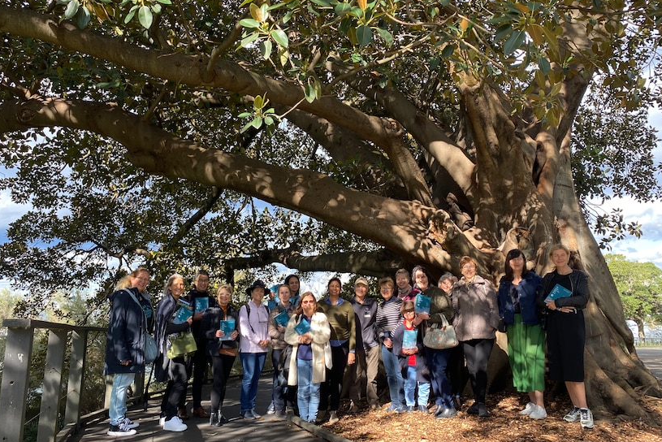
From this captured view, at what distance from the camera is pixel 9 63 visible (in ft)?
26.6

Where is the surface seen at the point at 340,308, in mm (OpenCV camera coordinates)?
(119, 1067, 6551)

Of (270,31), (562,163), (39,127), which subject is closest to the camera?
(270,31)

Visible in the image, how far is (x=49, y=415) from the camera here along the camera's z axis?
178 inches

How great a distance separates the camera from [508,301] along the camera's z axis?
5.97 metres

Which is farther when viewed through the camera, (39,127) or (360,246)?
(360,246)

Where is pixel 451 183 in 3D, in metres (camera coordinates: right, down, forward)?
(2.11, -0.66, 9.42)

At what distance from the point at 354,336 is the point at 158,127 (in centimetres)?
429

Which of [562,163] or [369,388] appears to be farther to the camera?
[562,163]

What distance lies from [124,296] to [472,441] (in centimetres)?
377

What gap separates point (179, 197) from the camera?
40.8ft

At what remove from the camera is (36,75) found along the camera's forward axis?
7.74 metres

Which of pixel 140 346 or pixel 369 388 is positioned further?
pixel 369 388

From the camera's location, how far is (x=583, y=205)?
12391 mm

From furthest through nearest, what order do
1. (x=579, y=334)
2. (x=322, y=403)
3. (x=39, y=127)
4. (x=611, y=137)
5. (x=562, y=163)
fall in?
(x=611, y=137) → (x=562, y=163) → (x=39, y=127) → (x=322, y=403) → (x=579, y=334)

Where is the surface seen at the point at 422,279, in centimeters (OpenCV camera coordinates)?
(115, 74, 670)

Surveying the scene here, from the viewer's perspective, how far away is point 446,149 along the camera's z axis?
324 inches

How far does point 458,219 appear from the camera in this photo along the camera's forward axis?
8.54 metres

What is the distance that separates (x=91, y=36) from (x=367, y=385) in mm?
5113

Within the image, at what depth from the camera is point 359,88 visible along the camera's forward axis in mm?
9644

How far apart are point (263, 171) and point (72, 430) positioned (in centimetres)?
387

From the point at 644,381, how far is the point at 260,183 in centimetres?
549

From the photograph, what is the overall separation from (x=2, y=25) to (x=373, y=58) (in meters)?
4.61
